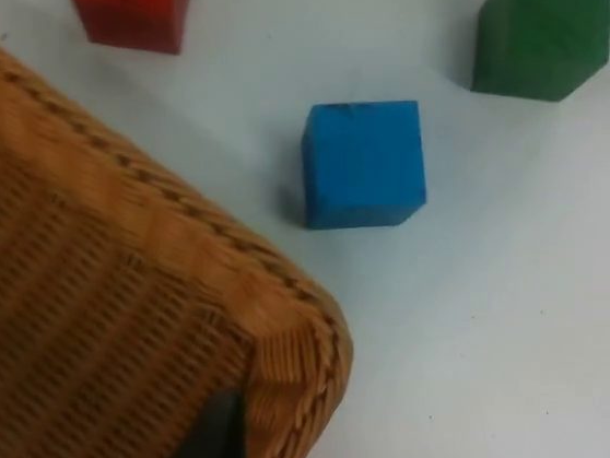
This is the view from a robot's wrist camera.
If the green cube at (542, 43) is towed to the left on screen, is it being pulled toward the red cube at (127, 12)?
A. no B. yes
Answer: B.
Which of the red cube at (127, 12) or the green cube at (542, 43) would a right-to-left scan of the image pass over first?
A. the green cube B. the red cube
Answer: A.
